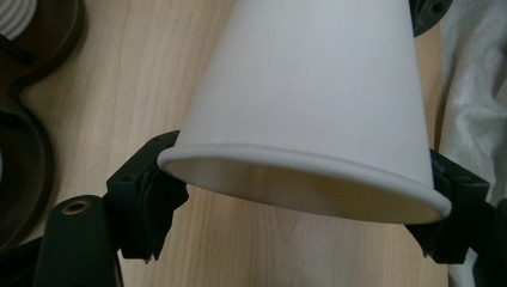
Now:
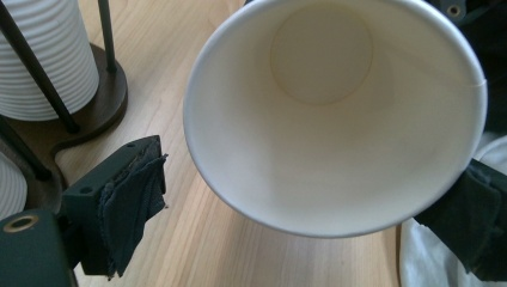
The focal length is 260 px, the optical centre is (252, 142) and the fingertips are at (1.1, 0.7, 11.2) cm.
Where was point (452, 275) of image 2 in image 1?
[500, 164]
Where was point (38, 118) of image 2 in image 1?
out of view
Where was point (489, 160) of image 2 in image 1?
out of view
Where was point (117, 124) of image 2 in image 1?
[83, 43]
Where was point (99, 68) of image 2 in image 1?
out of view
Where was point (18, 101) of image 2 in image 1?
out of view
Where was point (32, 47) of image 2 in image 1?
out of view
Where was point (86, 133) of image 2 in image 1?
[45, 61]
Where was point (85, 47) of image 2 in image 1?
out of view
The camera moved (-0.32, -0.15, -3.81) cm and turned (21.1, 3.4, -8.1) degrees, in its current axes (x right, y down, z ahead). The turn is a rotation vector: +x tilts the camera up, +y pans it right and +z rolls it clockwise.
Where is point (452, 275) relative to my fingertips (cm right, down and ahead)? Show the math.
Match in image 1: (500, 164)
Lens distortion: small
Corrected for the turn = (500, 164) rotated by (-21.1, -3.4, 8.1) degrees = (489, 302)
Disparity in x = 489 - 452 = 37 px
Pixels from centre = 489 - 252 = 237 px
Depth = (focal length * move right - pixels from centre * move ahead) / disparity = (260 * (-0.32) - 237 * (-3.81)) / 37 = (-83.2 - (-902.97)) / 37 = 819.77 / 37 = 22.2 cm
Right of the camera ~ 17.3 cm
Down from the camera ~ 11.5 cm
From the fingertips = (right, down, depth) - fingertips = (17.3, 11.5, 22.2) - (1.1, 0.7, 11.2) = (16.2, 10.8, 11.0) cm
Between the fingers? no
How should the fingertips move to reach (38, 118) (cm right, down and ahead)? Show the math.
Match in image 1: out of view, so can't triangulate
Depth by eye ~ 18.2 cm
Right of the camera = (x - centre x) * depth / focal length = (38 - 252) * 18.2 / 260 = -15.0 cm
Down from the camera = (y - centre y) * depth / focal length = (118 - 142) * 18.2 / 260 = -1.7 cm
From the fingertips = (right, down, depth) - fingertips = (-15.0, -1.7, 18.2) - (1.1, 0.7, 11.2) = (-16.1, -2.4, 7.0) cm
Between the fingers? no
